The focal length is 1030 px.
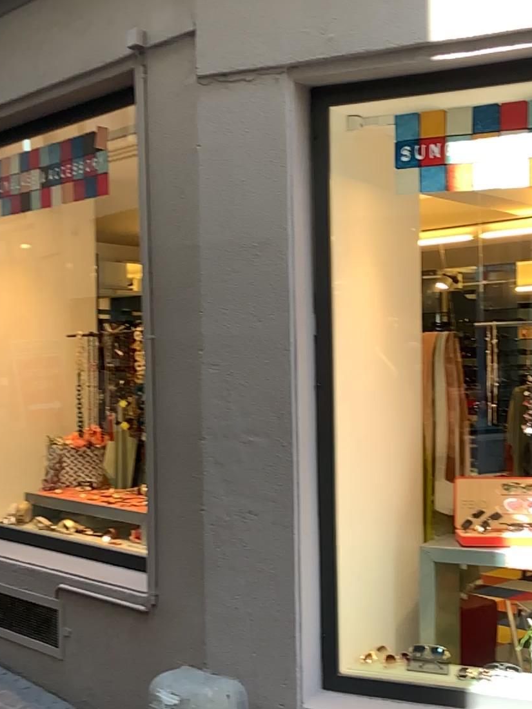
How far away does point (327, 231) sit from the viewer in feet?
12.4

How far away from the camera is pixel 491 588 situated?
14.4 feet

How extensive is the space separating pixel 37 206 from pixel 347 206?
1.85 meters

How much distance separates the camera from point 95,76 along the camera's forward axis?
4434 millimetres

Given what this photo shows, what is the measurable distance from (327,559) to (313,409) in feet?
1.85

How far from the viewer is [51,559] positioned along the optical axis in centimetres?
484

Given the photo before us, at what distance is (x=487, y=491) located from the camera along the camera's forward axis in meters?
4.26

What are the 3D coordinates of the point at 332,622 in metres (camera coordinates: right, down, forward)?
(0.25, 1.00, 3.82)

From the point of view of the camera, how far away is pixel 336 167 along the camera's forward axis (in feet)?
12.7

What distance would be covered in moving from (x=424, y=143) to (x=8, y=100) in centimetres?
224

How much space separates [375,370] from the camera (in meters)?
4.14

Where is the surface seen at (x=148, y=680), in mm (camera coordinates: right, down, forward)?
(-463, 1293, 4110)

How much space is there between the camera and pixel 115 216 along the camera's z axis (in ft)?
16.5

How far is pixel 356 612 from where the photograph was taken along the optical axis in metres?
3.96

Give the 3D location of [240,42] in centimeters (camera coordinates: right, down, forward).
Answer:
(-9, -112, 374)

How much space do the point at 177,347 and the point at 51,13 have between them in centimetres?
175
